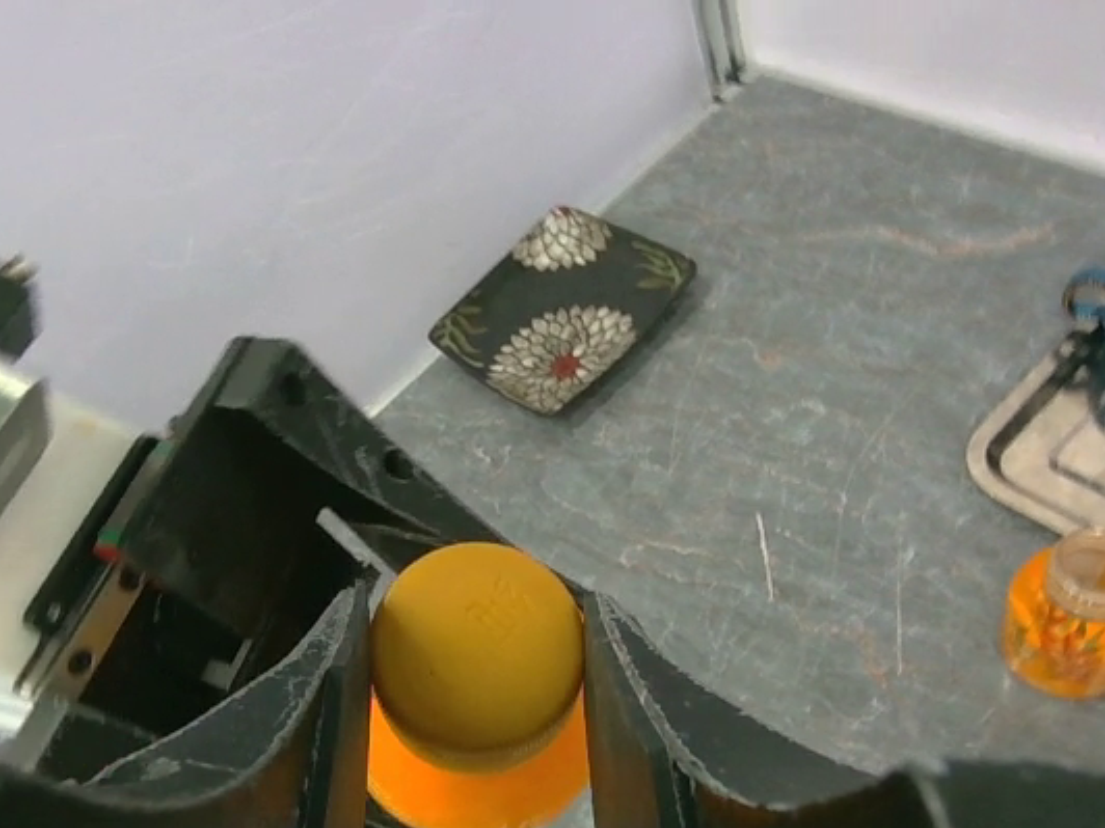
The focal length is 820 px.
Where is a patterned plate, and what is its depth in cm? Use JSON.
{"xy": [584, 289], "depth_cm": 74.0}
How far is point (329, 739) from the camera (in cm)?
9.0
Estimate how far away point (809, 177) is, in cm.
71.4
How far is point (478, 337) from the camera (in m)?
0.759
